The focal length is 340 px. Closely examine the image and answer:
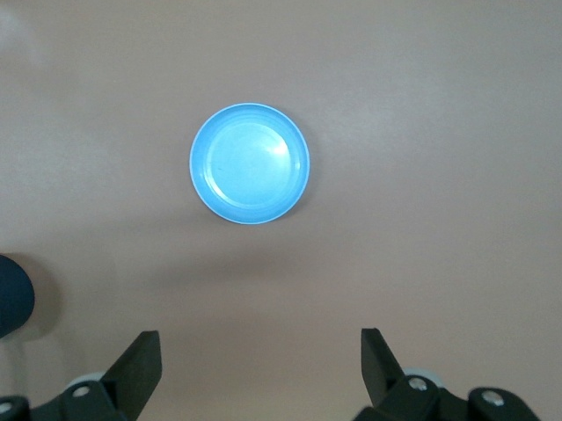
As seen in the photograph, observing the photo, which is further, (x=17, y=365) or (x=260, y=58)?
(x=17, y=365)

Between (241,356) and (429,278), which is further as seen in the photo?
(241,356)

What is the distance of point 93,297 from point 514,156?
0.781m

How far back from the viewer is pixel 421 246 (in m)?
0.580

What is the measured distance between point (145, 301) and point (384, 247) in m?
0.444

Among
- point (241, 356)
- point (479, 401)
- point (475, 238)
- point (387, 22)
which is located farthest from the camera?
point (241, 356)

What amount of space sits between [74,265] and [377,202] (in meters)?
0.562

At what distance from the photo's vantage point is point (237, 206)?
0.579 metres

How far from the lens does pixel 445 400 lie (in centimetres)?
10.1

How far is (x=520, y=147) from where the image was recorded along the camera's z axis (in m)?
0.547

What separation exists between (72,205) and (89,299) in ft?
0.588

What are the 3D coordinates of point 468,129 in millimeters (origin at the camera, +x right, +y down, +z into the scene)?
(306, -132, 549)

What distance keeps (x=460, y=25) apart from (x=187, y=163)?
495 millimetres

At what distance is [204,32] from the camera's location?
0.557 m

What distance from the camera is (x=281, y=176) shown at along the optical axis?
571mm

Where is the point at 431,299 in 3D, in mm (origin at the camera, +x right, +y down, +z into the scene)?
(264, 156, 592)

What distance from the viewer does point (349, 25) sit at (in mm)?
540

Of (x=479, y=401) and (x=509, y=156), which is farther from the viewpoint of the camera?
(x=509, y=156)

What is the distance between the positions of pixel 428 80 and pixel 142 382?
22.69 inches

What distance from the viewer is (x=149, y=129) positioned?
585mm

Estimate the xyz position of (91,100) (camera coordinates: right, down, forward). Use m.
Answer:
(-0.326, -0.190, 0.585)

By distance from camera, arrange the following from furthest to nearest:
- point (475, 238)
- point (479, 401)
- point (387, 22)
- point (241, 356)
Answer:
point (241, 356) → point (475, 238) → point (387, 22) → point (479, 401)

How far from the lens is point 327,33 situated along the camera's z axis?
0.544 m
